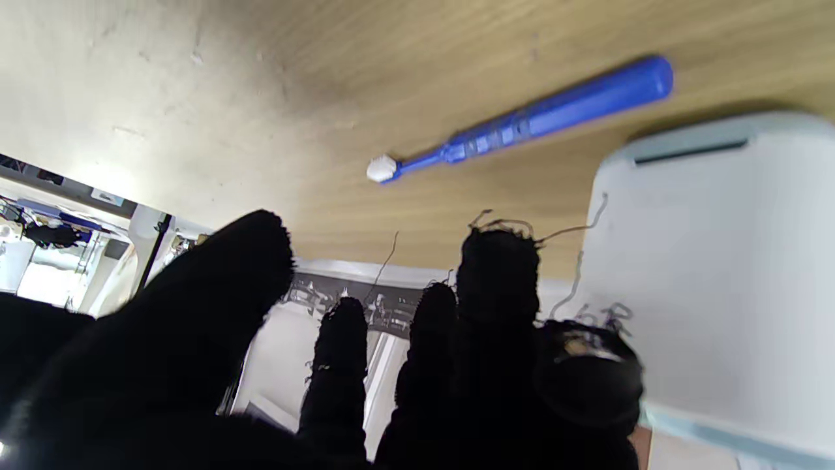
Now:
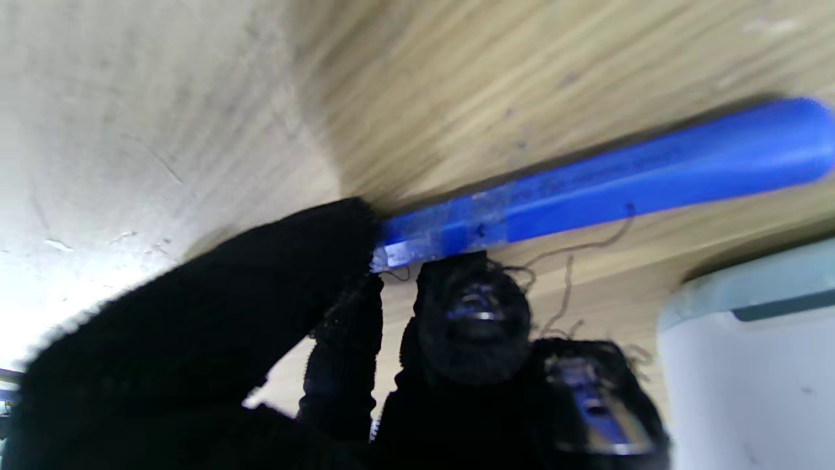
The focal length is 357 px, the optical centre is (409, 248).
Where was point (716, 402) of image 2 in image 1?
[607, 205]
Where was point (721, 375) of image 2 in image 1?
[615, 190]
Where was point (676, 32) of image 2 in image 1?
out of view
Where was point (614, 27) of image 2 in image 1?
out of view
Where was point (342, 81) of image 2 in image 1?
out of view
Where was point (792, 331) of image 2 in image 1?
[656, 167]
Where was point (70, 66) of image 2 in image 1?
out of view
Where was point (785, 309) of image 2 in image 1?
[659, 155]
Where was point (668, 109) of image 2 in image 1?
[612, 19]
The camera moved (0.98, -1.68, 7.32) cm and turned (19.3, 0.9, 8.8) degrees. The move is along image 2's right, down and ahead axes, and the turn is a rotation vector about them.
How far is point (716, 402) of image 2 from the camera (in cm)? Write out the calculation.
Match in image 1: (607, 205)
Lens distortion: small
Without the rotation = (607, 205) rotated by (-19.3, -0.9, -8.8) degrees = (601, 296)
Shift in x = 601 - 716 = -115 px
Pixels from centre = 601 - 409 = 192 px
Depth = (focal length * move right - pixels from centre * move ahead) / shift = (357 * 0.98 - 192 * 7.32) / (-115) = (349.86 - 1405.44) / (-115) = -1055.58 / (-115) = 9.2 cm
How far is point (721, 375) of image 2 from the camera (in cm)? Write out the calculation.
Match in image 1: (615, 190)
Lens distortion: small
Without the rotation = (615, 190) rotated by (-19.3, -0.9, -8.8) degrees = (603, 281)
Shift in x = 603 - 721 = -118 px
Pixels from centre = 603 - 409 = 194 px
Depth = (focal length * move right - pixels from centre * move ahead) / shift = (357 * 0.98 - 194 * 7.32) / (-118) = (349.86 - 1420.08) / (-118) = -1070.22 / (-118) = 9.1 cm
